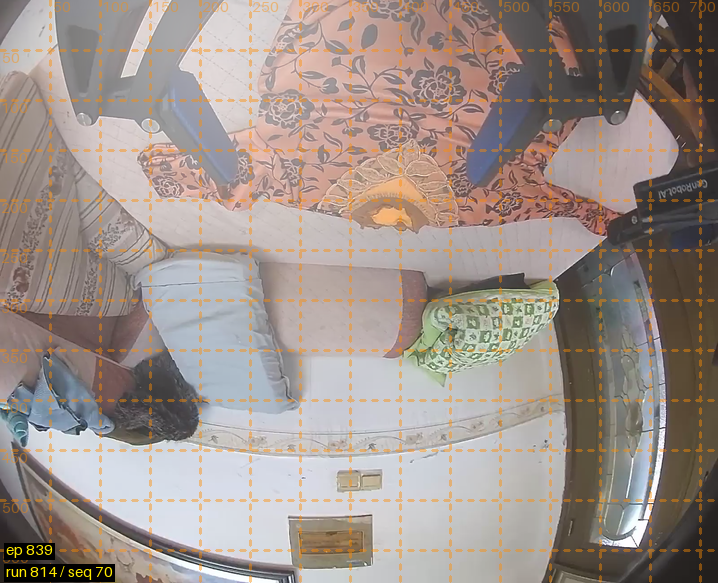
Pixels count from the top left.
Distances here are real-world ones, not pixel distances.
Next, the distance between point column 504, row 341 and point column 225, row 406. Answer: 944 mm
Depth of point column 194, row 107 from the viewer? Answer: 69 mm
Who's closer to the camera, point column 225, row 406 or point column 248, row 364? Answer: point column 248, row 364
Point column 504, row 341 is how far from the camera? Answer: 723 mm
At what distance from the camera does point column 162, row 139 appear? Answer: 342 mm
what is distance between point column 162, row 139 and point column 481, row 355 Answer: 931 mm
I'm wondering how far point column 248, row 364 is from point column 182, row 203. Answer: 458 mm
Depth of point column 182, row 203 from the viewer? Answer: 496 mm
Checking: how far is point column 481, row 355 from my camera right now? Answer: 733 mm
